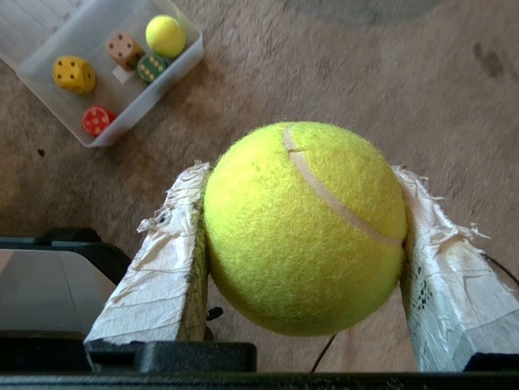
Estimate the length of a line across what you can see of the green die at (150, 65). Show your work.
True span ~ 4.7 cm
Opposite edges: (140, 76), (159, 57)
Span in pixels = sqrt((159 - 140)**2 + (76 - 57)**2) = 27 px
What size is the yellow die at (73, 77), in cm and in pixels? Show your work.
True span ~ 5.9 cm
Opposite edges: (69, 90), (80, 58)
Span in pixels = sqrt((80 - 69)**2 + (90 - 58)**2) = 34 px
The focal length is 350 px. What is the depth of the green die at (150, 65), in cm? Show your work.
Distance = focal length * true span / span in pixels = 350 * 4.7 / 27 = 60.9 cm
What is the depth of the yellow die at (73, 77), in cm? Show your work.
Distance = focal length * true span / span in pixels = 350 * 5.9 / 34 = 60.7 cm
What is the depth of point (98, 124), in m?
0.589
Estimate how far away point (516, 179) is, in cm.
66.1
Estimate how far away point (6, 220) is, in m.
0.640
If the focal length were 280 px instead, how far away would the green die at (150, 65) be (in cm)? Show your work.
Distance = focal length * true span / span in pixels = 280 * 4.7 / 27 = 48.7 cm
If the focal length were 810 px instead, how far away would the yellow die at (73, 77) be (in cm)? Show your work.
Distance = focal length * true span / span in pixels = 810 * 5.9 / 34 = 140.6 cm
